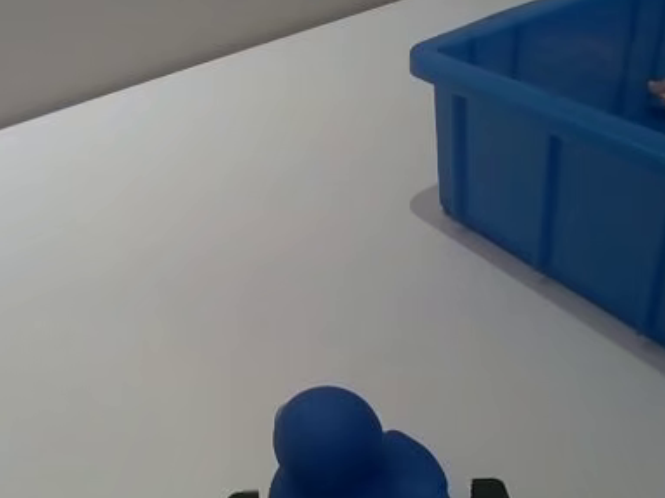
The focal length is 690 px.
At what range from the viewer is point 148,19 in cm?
46.2

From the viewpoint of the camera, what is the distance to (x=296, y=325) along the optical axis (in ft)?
0.803

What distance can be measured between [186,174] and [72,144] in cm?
9.0

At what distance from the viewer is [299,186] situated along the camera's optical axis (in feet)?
1.074

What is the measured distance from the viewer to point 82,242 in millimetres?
306

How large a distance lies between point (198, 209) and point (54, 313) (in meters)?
0.084

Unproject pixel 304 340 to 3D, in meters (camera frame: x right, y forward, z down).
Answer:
(-0.010, 0.238, 0.032)

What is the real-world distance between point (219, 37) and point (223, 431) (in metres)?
0.357

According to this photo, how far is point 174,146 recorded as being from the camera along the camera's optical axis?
0.377 m

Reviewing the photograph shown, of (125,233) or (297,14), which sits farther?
(297,14)

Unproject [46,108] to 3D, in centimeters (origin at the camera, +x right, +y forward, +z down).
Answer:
(-18.8, 45.0, -9.2)

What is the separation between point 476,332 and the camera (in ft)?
0.768

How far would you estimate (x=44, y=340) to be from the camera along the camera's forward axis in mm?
252

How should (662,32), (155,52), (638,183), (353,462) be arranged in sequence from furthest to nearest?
(155,52)
(662,32)
(638,183)
(353,462)

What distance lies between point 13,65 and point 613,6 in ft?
1.132

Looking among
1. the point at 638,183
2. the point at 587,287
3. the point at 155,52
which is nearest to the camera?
the point at 638,183

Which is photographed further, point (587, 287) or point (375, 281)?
point (375, 281)

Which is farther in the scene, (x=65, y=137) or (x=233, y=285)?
(x=65, y=137)

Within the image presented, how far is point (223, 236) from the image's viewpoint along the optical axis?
298 millimetres

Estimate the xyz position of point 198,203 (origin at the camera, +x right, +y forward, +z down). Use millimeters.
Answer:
(-63, 324, -21)

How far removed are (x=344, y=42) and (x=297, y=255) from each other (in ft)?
0.826

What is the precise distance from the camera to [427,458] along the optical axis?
0.564ft

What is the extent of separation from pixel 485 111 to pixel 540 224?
4.5 cm
